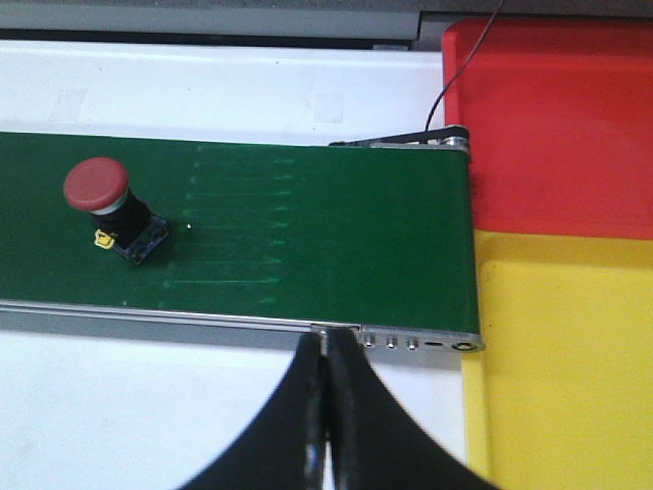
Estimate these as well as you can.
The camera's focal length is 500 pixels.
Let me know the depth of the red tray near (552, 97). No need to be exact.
509 mm

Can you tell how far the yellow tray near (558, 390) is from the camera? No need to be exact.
364 mm

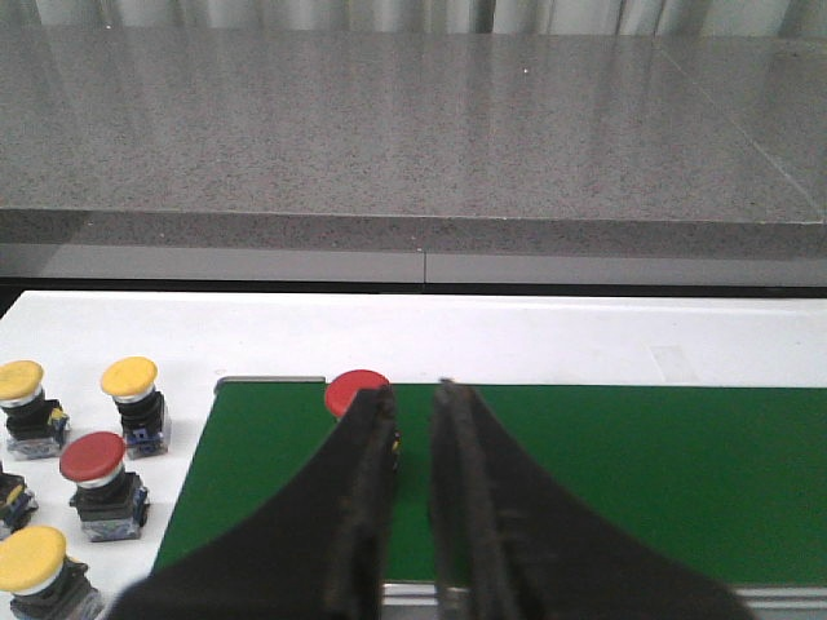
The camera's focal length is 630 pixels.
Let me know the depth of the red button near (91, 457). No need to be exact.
396 mm

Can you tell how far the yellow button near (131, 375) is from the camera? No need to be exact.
455 mm

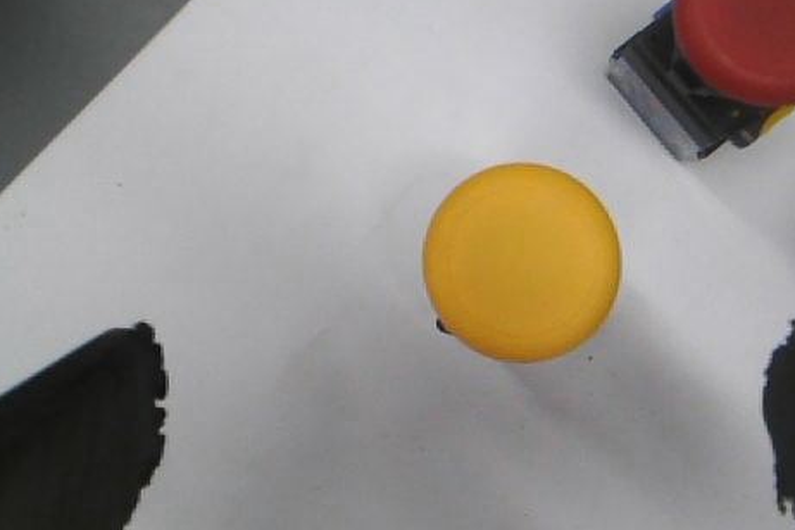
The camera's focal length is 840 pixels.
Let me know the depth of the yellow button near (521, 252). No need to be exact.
160 mm

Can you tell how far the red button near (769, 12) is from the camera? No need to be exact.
167 mm

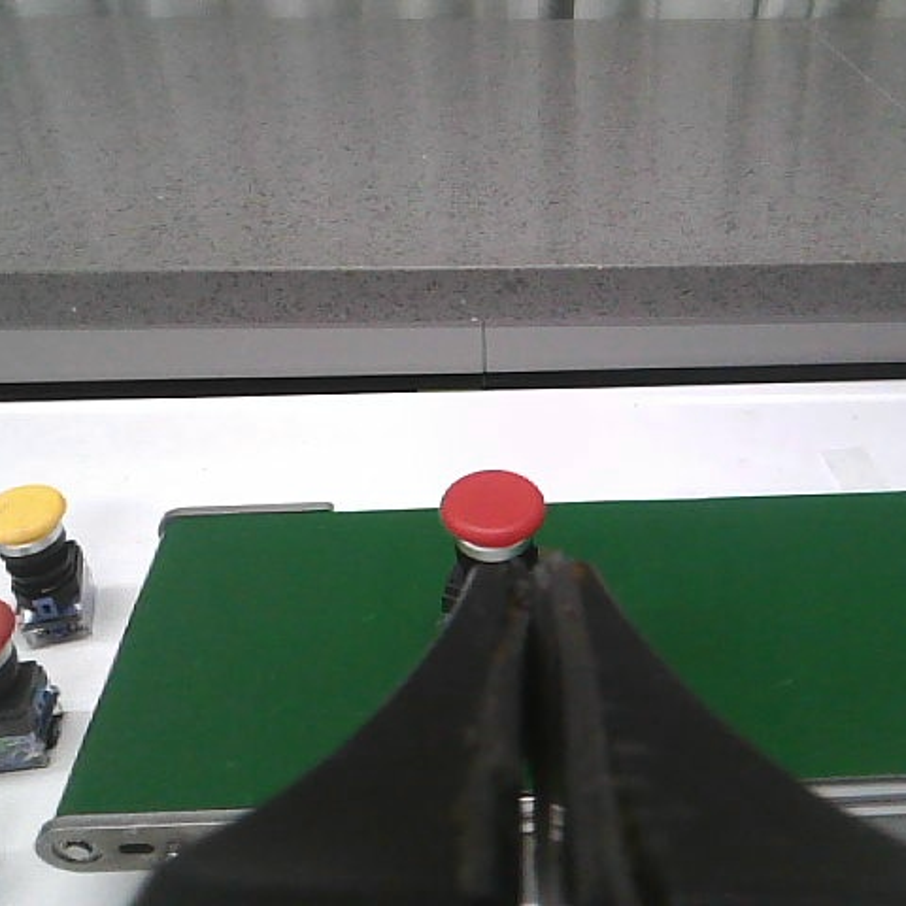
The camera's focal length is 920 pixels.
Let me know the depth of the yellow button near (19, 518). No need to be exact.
424 mm

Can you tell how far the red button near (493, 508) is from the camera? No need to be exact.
307 mm

